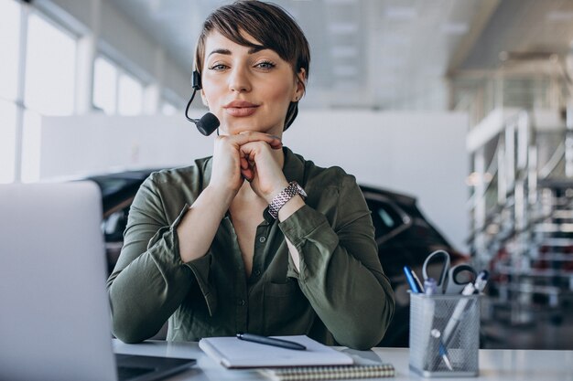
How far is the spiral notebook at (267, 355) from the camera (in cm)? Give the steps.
Edges: (210, 357), (349, 355)
Physical span parallel to the image plane ~ 18.3 cm
Span in pixels = sqrt((349 - 210)**2 + (357 - 355)**2) = 139 px
Focal length ~ 680 px
Depth = focal length * physical span / span in pixels = 680 * 18.3 / 139 = 89.5 cm
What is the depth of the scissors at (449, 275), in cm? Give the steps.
Edges: (421, 272), (477, 273)
Physical span parallel to the image plane ~ 7.6 cm
Span in pixels = sqrt((477 - 421)**2 + (273 - 272)**2) = 56 px
Depth = focal length * physical span / span in pixels = 680 * 7.6 / 56 = 92.3 cm
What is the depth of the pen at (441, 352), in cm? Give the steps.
Edges: (433, 329), (452, 370)
Physical span parallel to the image plane ~ 6.1 cm
Span in pixels = sqrt((452 - 433)**2 + (370 - 329)**2) = 45 px
Depth = focal length * physical span / span in pixels = 680 * 6.1 / 45 = 92.2 cm
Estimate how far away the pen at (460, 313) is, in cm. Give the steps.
Edges: (473, 284), (443, 344)
Physical span parallel to the image plane ~ 8.9 cm
Span in pixels = sqrt((473 - 443)**2 + (344 - 284)**2) = 67 px
Depth = focal length * physical span / span in pixels = 680 * 8.9 / 67 = 90.3 cm
